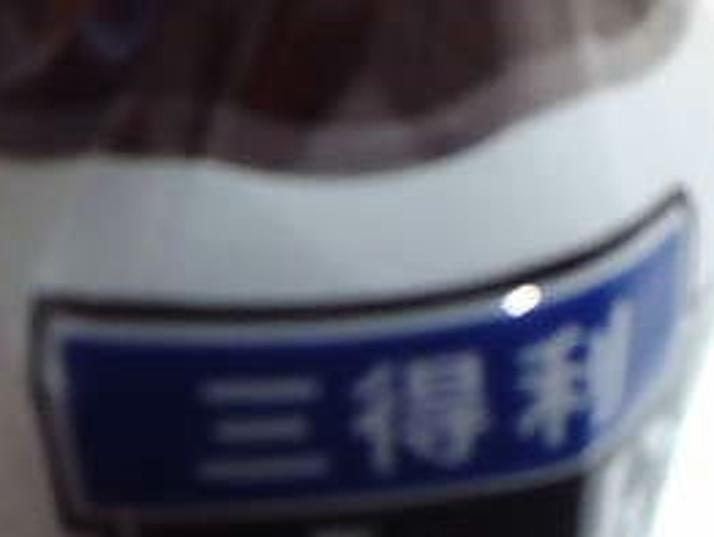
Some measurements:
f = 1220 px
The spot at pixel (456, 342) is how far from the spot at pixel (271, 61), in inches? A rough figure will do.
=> 5
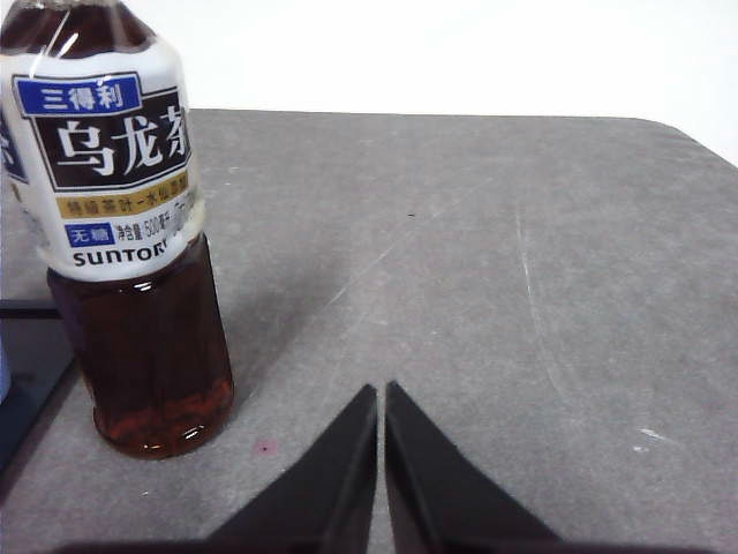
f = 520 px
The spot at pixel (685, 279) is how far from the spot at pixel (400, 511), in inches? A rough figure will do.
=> 14
